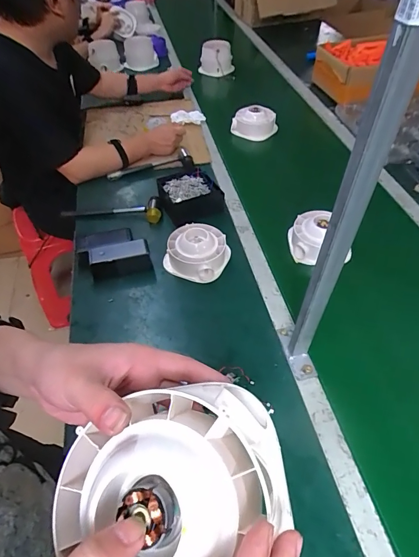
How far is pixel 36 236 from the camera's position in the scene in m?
1.31

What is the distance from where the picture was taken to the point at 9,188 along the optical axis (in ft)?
3.88

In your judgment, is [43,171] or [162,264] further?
[43,171]

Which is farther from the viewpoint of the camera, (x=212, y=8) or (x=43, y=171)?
(x=212, y=8)

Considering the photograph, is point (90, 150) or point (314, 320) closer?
point (314, 320)

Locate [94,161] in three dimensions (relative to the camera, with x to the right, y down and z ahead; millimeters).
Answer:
(-321, -328, 1028)

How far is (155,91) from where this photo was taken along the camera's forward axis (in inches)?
52.39

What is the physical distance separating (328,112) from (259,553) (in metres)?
1.36

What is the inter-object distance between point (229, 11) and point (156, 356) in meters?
2.36

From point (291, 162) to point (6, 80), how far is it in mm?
1063

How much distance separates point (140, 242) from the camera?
812 millimetres

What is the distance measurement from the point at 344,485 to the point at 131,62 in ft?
5.56

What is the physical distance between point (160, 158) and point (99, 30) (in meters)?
1.20

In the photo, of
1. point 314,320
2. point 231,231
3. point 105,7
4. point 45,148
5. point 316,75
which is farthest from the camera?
point 105,7

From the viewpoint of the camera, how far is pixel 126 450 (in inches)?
8.37

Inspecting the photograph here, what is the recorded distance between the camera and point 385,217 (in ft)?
3.06

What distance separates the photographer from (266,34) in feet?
5.77

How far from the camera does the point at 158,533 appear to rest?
18.7 cm

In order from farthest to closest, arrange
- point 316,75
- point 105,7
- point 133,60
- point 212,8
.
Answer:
point 212,8, point 105,7, point 133,60, point 316,75

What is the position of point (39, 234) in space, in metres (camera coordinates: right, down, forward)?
(-0.607, -0.159, 1.308)

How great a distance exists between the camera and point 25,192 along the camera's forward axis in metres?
1.16

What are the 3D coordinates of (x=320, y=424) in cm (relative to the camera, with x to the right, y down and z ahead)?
(18.0, 23.7, 59.4)

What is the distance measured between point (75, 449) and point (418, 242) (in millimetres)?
890
